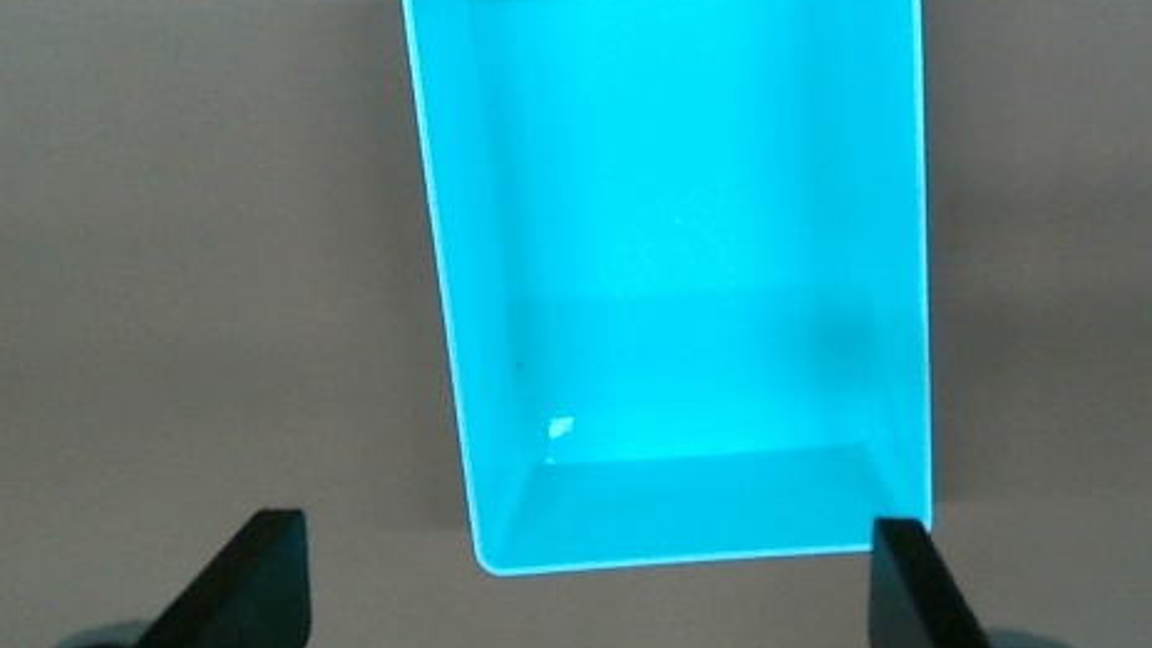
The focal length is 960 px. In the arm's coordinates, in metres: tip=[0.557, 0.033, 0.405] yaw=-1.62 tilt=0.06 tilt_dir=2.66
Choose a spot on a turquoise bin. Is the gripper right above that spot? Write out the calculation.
Turquoise bin: at (674, 135)
Spot straight below the gripper: (653, 173)
Gap right in the image ≈ 0.012 m
Gap up in the image ≈ 0.023 m
Image right, in the arm's axes = (cos(yaw), sin(yaw)) = (cos(-1.62), sin(-1.62)) = (-0.049, -0.999)
Image up, in the arm's axes = (-sin(yaw), cos(yaw)) = (0.999, -0.049)
Move = gap right · image right + gap up · image up = 0.012 · (-0.049, -0.999) + 0.023 · (0.999, -0.049) = (0.022, -0.013) m
New position = tip + move = (0.557, 0.033) + (0.022, -0.013) = (0.579, 0.020) m
Length of the move = √(0.022² + (-0.013)²) = 0.026 m
Lined up (within 0.02 m)? 0.026 ≥ 0.02, so no
